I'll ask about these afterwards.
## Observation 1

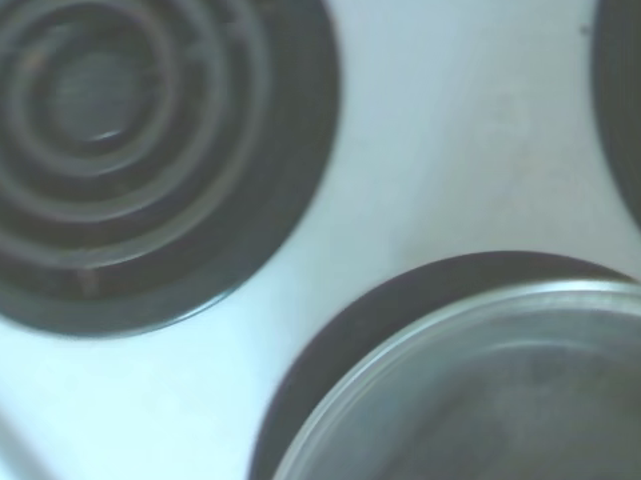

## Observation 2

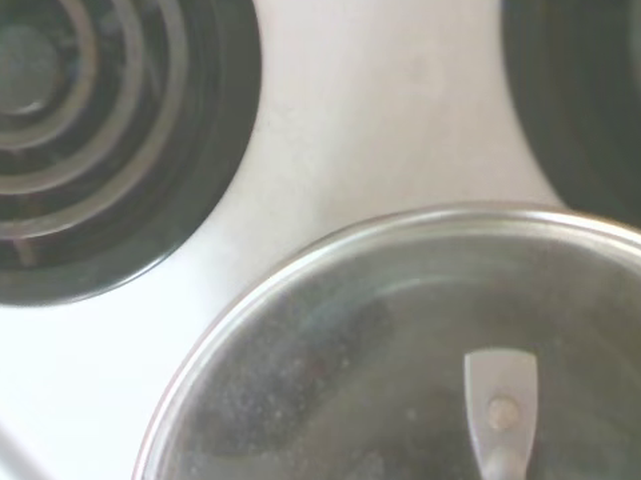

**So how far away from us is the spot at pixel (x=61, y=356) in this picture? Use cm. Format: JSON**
{"value_cm": 33.0}

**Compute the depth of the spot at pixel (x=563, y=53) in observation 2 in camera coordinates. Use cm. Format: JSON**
{"value_cm": 30.4}

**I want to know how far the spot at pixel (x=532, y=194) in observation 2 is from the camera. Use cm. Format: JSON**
{"value_cm": 30.6}

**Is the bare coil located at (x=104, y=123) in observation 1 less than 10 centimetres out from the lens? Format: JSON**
{"value": false}

